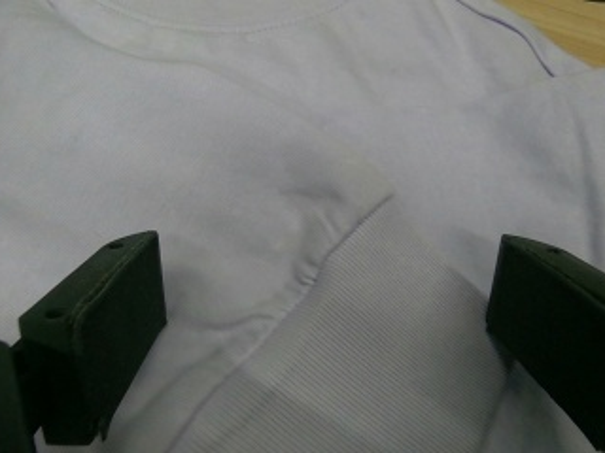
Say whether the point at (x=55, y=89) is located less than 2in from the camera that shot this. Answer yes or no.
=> no
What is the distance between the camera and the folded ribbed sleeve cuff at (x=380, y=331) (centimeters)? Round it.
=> approx. 10cm
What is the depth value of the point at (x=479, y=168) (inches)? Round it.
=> approx. 5in
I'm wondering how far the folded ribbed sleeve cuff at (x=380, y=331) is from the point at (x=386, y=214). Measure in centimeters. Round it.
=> approx. 3cm
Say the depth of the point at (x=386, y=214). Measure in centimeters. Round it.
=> approx. 12cm
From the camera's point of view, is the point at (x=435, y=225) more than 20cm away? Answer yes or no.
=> no
